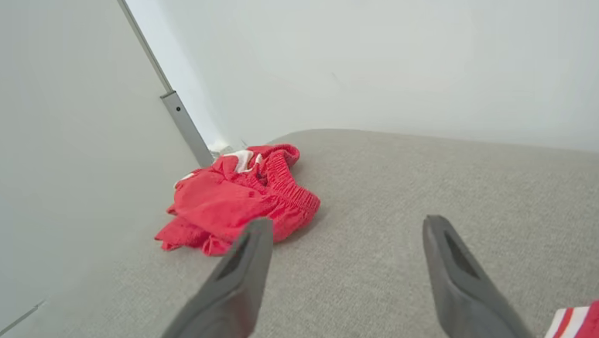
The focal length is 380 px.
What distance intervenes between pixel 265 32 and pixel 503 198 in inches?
26.35

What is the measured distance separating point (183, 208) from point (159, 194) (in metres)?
0.79

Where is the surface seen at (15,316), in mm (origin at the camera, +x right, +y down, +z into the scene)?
(-668, 349, 939)

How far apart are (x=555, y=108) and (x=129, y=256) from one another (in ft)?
1.82

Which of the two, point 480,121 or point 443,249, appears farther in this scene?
point 480,121

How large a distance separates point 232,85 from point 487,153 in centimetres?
79.7

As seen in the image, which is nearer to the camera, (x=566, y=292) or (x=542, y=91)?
(x=566, y=292)

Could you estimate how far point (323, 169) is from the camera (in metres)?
0.45

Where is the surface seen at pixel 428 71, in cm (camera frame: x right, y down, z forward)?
(20.0, -15.1, 58.0)

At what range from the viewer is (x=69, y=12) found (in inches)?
38.87

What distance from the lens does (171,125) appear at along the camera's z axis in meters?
1.15

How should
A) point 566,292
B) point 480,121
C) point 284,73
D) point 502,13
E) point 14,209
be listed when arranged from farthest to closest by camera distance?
1. point 14,209
2. point 284,73
3. point 480,121
4. point 502,13
5. point 566,292

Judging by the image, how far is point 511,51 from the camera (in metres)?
0.47

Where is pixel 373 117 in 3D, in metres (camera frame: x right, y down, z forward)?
(0.140, -0.097, 0.712)

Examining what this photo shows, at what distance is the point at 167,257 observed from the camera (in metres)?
0.41

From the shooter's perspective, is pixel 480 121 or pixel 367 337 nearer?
pixel 367 337

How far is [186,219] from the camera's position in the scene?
1.246 feet

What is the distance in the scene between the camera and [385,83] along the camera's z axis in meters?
0.65

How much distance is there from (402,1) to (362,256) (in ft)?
1.41

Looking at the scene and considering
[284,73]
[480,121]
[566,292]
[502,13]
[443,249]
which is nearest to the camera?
[443,249]

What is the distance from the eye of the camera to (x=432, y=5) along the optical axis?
0.53 meters

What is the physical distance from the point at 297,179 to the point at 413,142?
0.14 metres

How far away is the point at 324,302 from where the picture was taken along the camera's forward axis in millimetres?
256
